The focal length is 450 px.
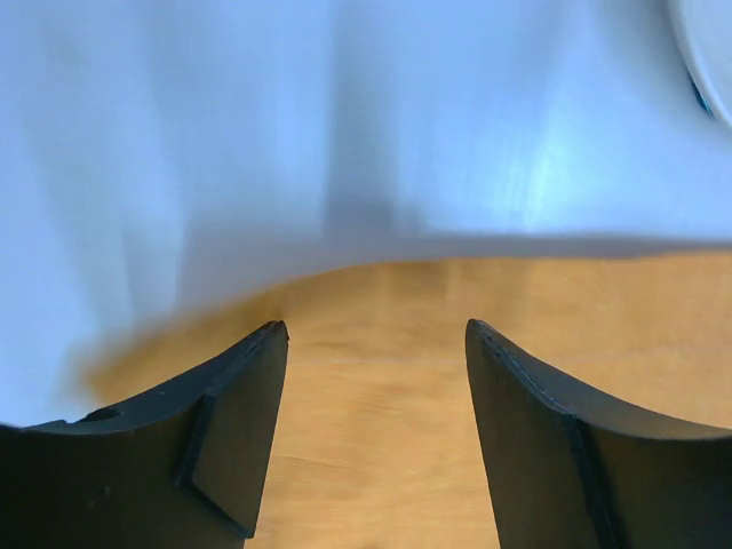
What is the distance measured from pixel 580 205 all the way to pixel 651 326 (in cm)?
6.5

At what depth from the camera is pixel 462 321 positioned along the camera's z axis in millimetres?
175

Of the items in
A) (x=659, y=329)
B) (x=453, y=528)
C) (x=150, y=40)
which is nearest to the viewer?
(x=150, y=40)

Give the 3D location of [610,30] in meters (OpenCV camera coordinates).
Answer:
(0.072, -0.074, 0.134)

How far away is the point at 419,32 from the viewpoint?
13.2cm

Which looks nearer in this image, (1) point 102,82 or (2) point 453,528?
(1) point 102,82

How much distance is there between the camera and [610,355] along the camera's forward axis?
18.6cm

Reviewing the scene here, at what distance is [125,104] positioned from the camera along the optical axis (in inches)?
5.38

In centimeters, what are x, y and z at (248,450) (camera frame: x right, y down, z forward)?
(-3.0, 4.2, 10.7)

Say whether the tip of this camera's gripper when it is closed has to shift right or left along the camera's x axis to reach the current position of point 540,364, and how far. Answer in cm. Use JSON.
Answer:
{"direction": "right", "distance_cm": 3.8}

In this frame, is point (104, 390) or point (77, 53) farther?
point (104, 390)

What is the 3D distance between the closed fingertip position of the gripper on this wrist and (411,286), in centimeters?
2.8

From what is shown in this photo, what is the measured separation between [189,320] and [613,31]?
174 mm

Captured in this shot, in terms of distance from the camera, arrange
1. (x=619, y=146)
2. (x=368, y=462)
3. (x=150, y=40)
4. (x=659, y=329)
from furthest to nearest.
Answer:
(x=368, y=462), (x=659, y=329), (x=619, y=146), (x=150, y=40)

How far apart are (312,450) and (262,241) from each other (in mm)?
101

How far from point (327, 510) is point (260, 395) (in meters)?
0.134

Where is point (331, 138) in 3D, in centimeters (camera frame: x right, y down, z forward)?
(-1.3, -4.4, 14.4)

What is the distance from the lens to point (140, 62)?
132 millimetres

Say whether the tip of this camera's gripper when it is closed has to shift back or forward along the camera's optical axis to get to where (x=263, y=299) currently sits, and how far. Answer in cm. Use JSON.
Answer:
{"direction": "forward", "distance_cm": 1.9}

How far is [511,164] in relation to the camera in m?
0.151

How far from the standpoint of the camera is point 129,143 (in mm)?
142

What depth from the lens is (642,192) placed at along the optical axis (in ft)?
0.517

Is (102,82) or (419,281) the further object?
(419,281)

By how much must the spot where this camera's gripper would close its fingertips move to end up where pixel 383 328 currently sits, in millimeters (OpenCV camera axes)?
(4, 2, 26)

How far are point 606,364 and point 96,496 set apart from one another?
189 mm

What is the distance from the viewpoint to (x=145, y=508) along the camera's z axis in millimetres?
64

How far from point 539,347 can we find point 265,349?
0.376 feet
